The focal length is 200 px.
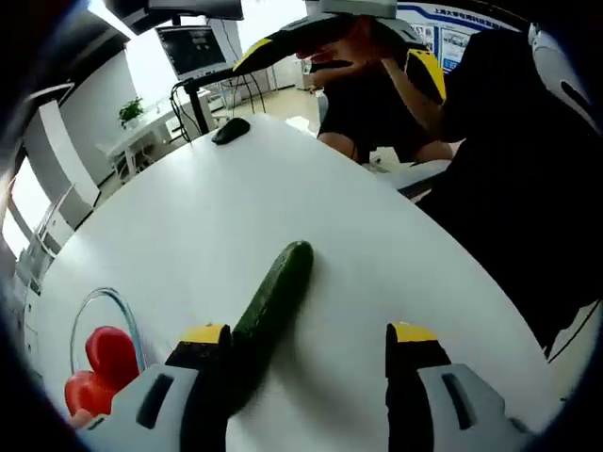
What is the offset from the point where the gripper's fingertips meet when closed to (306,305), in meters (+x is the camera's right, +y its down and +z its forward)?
(0.001, 0.013, 0.034)

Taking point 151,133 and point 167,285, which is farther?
point 151,133

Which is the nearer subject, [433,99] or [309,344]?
[433,99]

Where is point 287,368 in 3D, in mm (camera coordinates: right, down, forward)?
(-16, 107, 126)

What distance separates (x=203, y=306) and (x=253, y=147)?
288 mm

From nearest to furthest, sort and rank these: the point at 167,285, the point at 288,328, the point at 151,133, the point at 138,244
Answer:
the point at 288,328, the point at 167,285, the point at 138,244, the point at 151,133

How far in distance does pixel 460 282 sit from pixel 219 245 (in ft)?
0.843

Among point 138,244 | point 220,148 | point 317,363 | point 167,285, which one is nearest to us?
point 317,363

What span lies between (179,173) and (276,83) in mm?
4440

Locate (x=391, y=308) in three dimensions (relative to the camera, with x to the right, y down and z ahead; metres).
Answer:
(0.070, 0.066, 0.147)

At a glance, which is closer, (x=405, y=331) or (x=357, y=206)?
(x=405, y=331)

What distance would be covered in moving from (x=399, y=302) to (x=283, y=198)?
17.4 centimetres

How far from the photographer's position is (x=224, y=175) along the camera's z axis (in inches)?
11.45

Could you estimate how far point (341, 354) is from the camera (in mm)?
129

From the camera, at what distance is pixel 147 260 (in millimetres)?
202

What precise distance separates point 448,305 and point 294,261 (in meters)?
0.146

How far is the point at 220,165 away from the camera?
1.032ft

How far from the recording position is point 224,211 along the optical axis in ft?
0.784

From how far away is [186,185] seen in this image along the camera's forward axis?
29.2 cm

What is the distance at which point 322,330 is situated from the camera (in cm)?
14.4

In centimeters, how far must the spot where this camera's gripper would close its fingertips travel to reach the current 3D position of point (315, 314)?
3.5

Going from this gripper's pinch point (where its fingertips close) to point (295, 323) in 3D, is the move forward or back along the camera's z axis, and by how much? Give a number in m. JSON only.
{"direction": "forward", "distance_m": 0.025}

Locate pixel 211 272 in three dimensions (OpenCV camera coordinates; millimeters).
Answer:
(-100, 45, 185)

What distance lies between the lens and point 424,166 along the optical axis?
1.245 ft

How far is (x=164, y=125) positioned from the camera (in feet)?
7.492

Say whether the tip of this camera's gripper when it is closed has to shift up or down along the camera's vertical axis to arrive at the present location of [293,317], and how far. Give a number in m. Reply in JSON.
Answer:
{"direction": "down", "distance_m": 0.022}
